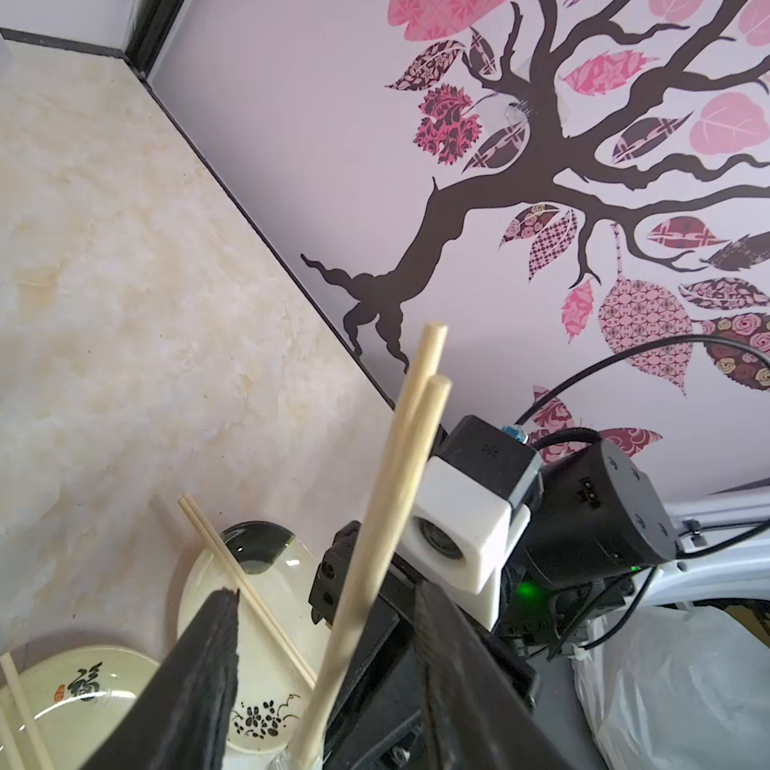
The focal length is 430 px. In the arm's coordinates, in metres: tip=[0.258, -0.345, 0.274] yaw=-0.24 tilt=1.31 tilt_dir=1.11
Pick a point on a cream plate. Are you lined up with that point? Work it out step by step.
Cream plate: pixel (84, 688)
Spot straight below the gripper: (30, 724)
Offset right in the image: about 0.026 m
Offset up in the image: about 0.020 m
Image right, in the arm's axes = (cos(yaw), sin(yaw)) = (cos(-0.24), sin(-0.24)) = (0.971, -0.238)
Image up, in the arm's axes = (-sin(yaw), cos(yaw)) = (0.238, 0.971)
Move = offset right * image right + offset up * image up = 0.026 * (0.971, -0.238) + 0.020 * (0.238, 0.971) = (0.030, 0.013) m
New position = tip + move = (0.258, -0.345) + (0.030, 0.013) = (0.288, -0.332) m
Distance to move = sqrt(0.030^2 + 0.013^2) = 0.033 m
Lined up (within 0.02 m)? 0.033 >= 0.02, so no
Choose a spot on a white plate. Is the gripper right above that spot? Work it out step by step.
White plate: pixel (273, 693)
Spot straight below the gripper: (30, 724)
Offset right in the image: about 0.170 m
Offset up in the image: about 0.031 m
Image right, in the arm's axes = (cos(yaw), sin(yaw)) = (cos(-0.24), sin(-0.24)) = (0.971, -0.238)
Image up, in the arm's axes = (-sin(yaw), cos(yaw)) = (0.238, 0.971)
Move = offset right * image right + offset up * image up = 0.170 * (0.971, -0.238) + 0.031 * (0.238, 0.971) = (0.172, -0.010) m
New position = tip + move = (0.258, -0.345) + (0.172, -0.010) = (0.430, -0.355) m
Distance to move = sqrt(0.172^2 + (-0.010)^2) = 0.172 m
Lined up (within 0.02 m)? 0.172 >= 0.02, so no
